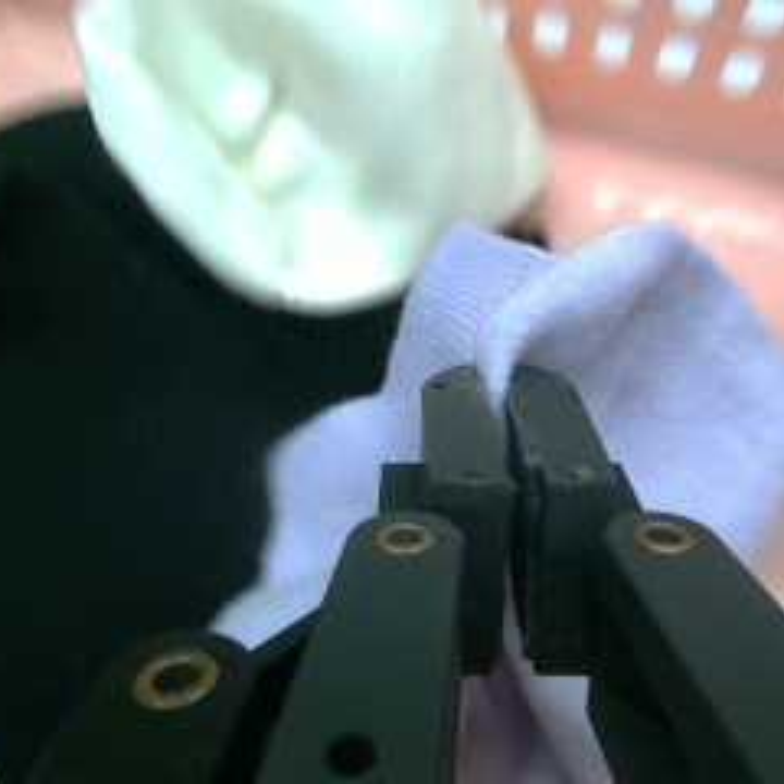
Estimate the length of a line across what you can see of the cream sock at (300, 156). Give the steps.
True span ≈ 8.8 cm
Opposite edges: (115, 156), (543, 156)
Apparent span = 543 - 115 = 428 px
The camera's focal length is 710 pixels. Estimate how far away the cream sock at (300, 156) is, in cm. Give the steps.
Depth = focal length * true span / apparent span = 710 * 8.8 / 428 = 14.6 cm
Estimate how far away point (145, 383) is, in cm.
14.2
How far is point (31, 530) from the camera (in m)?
0.12
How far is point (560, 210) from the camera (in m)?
0.17
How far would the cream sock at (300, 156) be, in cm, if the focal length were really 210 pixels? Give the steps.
Depth = focal length * true span / apparent span = 210 * 8.8 / 428 = 4.3 cm
